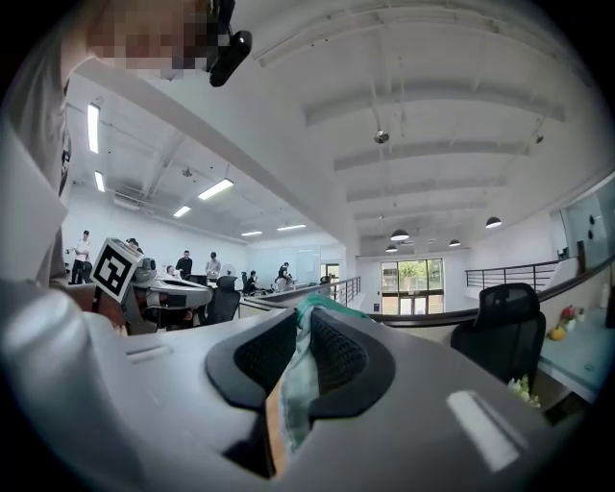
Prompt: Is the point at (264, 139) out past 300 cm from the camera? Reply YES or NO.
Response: NO.

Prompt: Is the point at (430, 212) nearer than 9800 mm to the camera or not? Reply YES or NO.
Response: YES.

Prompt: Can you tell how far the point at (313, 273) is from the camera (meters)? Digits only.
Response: 5.636

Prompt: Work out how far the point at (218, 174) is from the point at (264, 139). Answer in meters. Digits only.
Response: 2.994

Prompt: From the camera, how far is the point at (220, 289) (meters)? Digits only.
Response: 1.589

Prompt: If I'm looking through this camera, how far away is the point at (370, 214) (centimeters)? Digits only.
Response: 539.3

